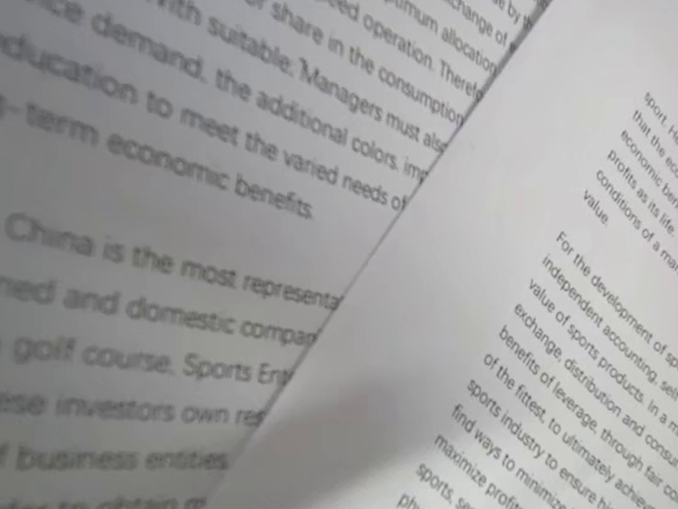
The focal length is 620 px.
Input: What's the camera's distance to point (x=227, y=384)? I need it in mm. Tell me briefly.
Output: 94 millimeters, roughly.
Input: From this vantage point, how far off is point (x=44, y=327)? I need it in mm. Answer in a sentence.
Output: Its depth is about 82 millimeters.
Input: Point (x=624, y=448) — depth? I need it in mm. Tell me briefly.
Output: Roughly 133 millimeters.
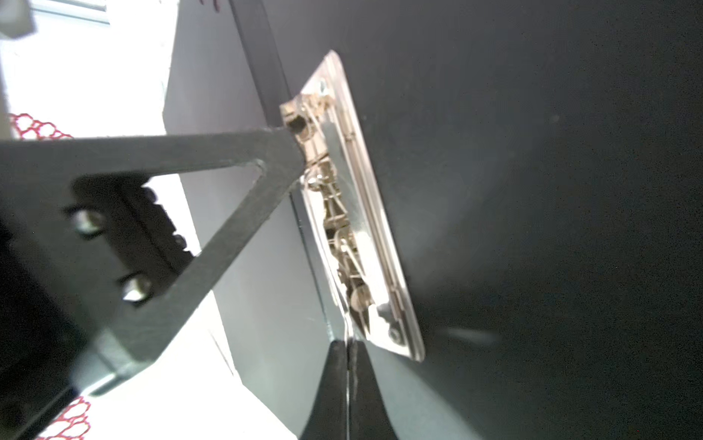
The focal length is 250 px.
Input: What's the camera's distance to point (x=83, y=209)? I need it in mm. Tell me briefly.
Output: 71 millimeters, roughly.
Input: From this vantage point, how far off is point (x=84, y=123)? I need it in mm. Answer in a sentence.
Output: Its depth is about 427 millimeters.
Input: Point (x=511, y=220) — depth? I need it in mm. Tell me briefly.
Output: Roughly 56 millimeters.
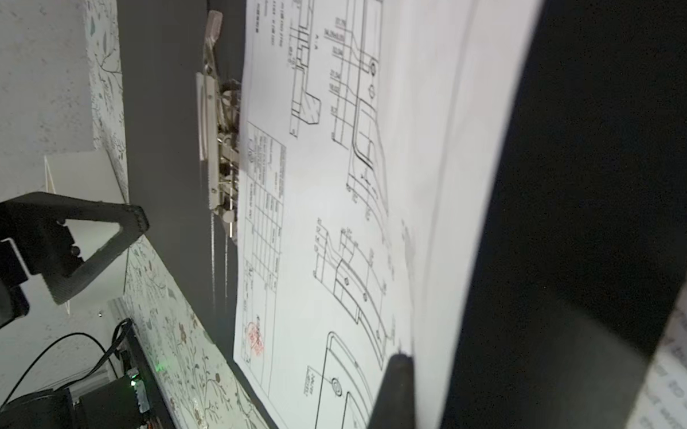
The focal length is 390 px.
Input: What's the camera's distance to point (x=157, y=359)? I need it in mm. Tell me briefly.
Output: 533 millimeters, roughly.
Input: From this vantage point, how far off is point (x=344, y=70)? I need it in mm. Answer in a sentence.
Output: Its depth is about 149 millimeters.
Input: Point (x=180, y=277) — depth? I need it in mm. Tell me briefly.
Output: Roughly 387 millimeters.
